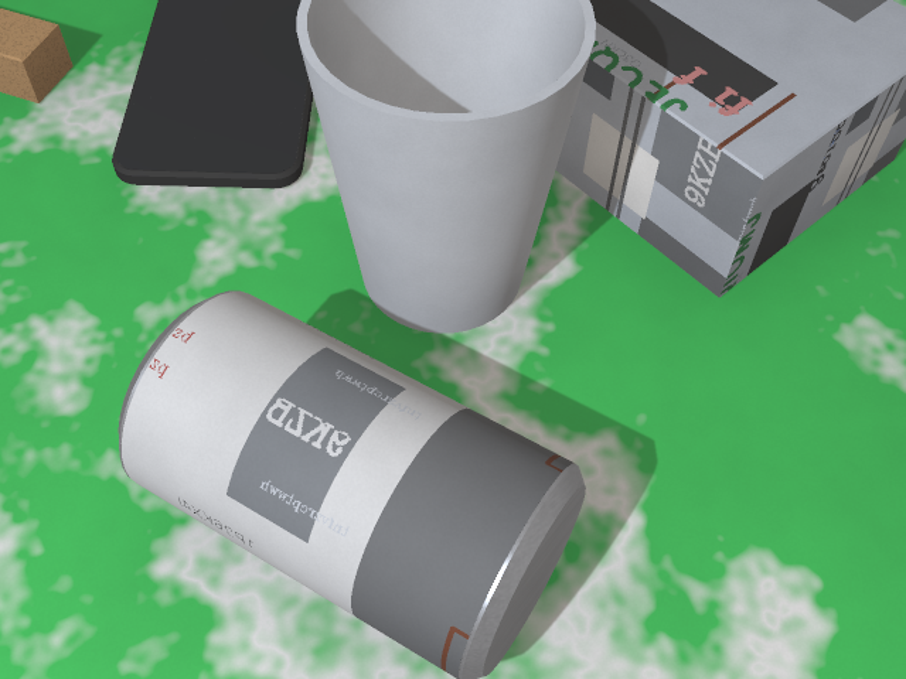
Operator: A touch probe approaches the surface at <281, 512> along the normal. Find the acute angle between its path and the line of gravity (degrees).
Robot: 53
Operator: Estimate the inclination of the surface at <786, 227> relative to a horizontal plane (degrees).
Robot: 90
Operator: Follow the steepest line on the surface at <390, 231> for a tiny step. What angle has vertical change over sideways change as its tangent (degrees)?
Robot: 83
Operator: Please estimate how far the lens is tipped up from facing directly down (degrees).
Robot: 35
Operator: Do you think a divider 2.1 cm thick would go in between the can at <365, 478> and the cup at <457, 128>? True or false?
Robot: True
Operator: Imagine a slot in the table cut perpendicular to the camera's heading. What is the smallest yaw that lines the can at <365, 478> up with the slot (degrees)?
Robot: 31
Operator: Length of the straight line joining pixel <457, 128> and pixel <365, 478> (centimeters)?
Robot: 9.5
